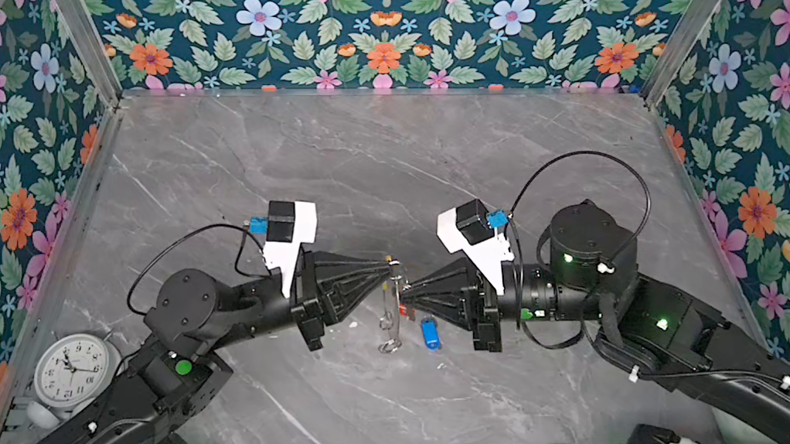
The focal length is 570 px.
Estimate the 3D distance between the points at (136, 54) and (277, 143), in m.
0.360
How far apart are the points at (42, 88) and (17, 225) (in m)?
0.249
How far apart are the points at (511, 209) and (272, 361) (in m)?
0.517
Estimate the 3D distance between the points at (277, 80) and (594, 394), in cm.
84.6
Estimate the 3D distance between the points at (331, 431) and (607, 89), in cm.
92.5
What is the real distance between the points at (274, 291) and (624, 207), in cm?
77.0
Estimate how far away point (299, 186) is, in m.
1.080
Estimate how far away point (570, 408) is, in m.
0.833
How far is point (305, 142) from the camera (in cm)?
114.3
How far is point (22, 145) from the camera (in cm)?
96.7
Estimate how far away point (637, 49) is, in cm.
118.0
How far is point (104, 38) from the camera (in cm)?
115.8
